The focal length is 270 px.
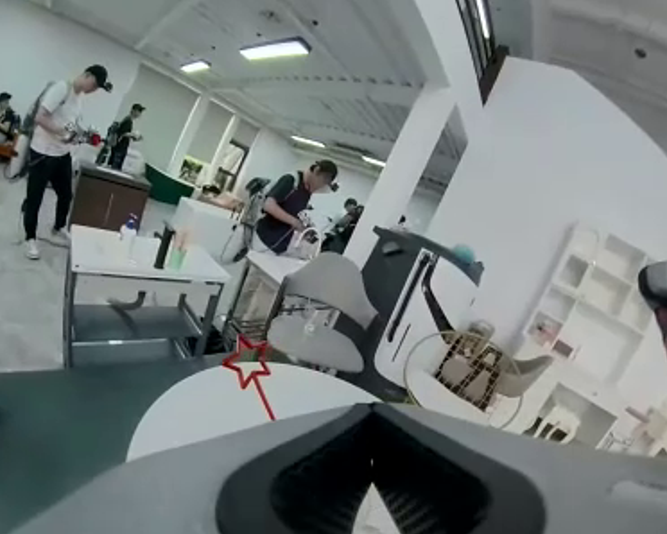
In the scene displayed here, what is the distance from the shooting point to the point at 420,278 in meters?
1.483

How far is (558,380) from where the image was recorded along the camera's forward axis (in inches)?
60.40

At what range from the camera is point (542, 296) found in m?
1.956

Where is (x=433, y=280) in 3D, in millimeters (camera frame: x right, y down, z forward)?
(556, 76, 1451)

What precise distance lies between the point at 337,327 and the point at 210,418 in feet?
4.510

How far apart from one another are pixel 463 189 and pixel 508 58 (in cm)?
199.1

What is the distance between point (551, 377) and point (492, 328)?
0.745 metres

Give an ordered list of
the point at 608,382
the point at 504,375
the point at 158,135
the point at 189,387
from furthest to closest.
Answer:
1. the point at 158,135
2. the point at 608,382
3. the point at 504,375
4. the point at 189,387

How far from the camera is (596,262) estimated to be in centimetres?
171.1

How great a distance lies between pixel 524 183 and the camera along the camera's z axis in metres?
2.316

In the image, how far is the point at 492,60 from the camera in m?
2.621

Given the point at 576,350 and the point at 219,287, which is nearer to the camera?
the point at 219,287

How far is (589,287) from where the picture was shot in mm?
1823

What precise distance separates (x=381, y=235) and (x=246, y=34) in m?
3.418

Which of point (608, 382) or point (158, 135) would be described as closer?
point (608, 382)

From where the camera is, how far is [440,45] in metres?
1.580

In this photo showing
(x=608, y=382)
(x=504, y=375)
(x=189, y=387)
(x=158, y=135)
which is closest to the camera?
(x=189, y=387)

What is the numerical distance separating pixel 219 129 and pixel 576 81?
260.68 inches

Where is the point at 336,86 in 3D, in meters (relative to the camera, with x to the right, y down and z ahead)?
(-0.023, -2.453, 3.325)

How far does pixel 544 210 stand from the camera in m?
2.181

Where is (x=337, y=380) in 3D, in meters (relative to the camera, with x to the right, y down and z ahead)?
(0.006, 0.261, 0.595)

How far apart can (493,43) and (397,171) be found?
244.6cm

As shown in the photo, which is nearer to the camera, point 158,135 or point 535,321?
point 535,321
